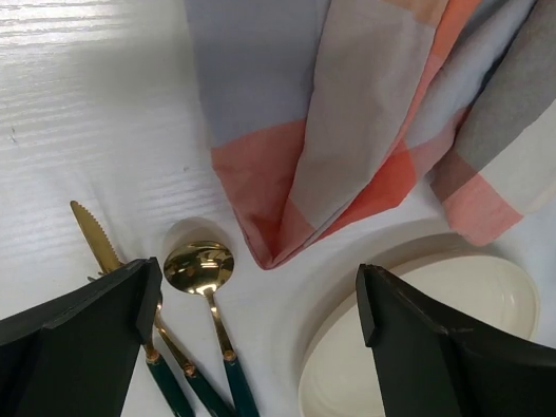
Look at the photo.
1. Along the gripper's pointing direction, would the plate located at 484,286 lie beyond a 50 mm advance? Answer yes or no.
yes
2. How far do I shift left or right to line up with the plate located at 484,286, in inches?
6.6 in right
